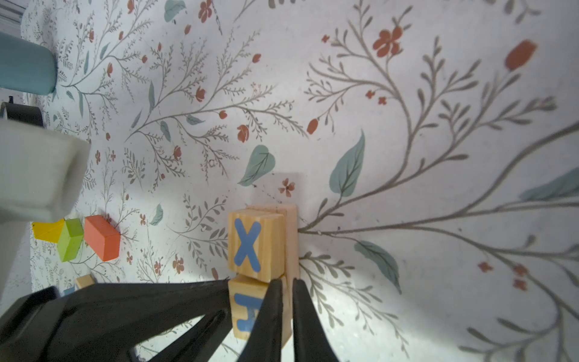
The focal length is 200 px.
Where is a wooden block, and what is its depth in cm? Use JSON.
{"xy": [256, 250], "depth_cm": 10.2}
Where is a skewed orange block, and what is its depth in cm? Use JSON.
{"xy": [101, 235], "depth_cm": 23.1}
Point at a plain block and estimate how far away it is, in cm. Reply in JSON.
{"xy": [47, 231], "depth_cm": 33.0}
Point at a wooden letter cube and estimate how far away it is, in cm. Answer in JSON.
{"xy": [248, 289], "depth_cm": 10.4}
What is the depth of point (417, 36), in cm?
9.1
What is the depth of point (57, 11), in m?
0.332
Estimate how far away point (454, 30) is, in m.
0.085
